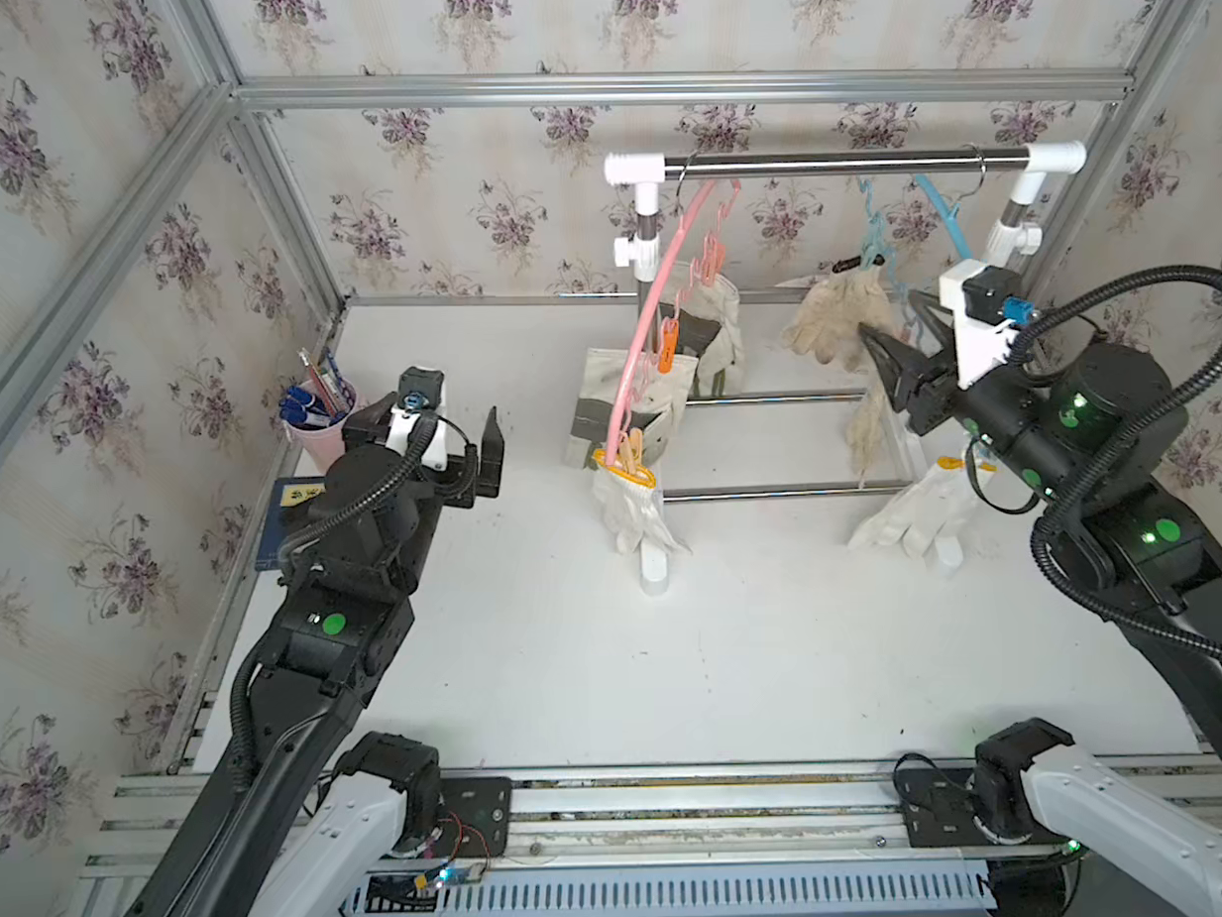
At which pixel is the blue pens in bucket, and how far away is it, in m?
(324, 399), 0.983 m
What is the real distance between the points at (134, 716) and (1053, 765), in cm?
93.4
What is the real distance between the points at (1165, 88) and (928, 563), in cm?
69.7
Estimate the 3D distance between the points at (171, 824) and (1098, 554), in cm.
91.5
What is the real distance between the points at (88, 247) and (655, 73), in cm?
68.2
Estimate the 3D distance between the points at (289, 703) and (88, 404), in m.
0.47
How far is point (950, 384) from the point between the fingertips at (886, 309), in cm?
10.8
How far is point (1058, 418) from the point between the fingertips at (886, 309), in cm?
18.4
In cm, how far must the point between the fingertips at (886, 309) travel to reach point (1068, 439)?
19.4
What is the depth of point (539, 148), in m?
1.07
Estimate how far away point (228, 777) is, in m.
0.45
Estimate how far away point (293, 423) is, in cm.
93.3
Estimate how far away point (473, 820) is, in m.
0.74
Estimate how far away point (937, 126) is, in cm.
105.6
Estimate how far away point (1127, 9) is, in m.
0.92
